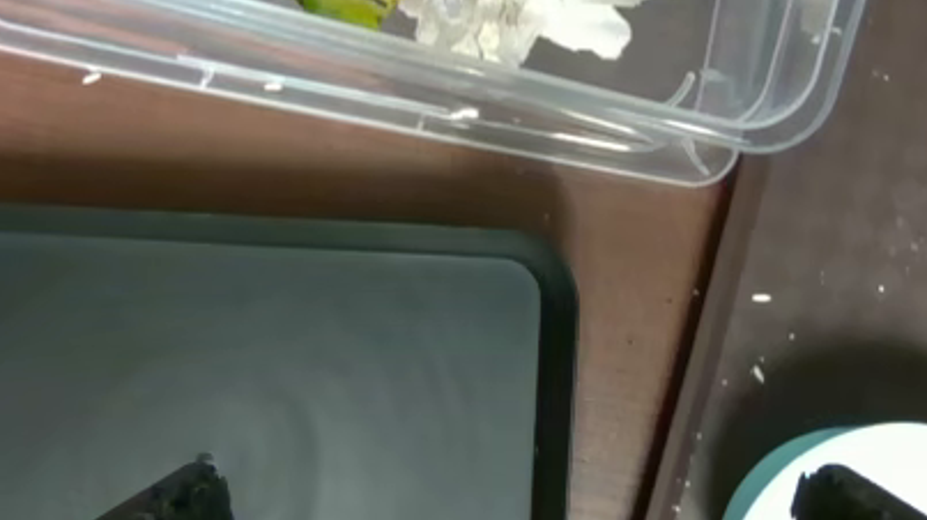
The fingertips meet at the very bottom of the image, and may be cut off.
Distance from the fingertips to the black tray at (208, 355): 22 cm.
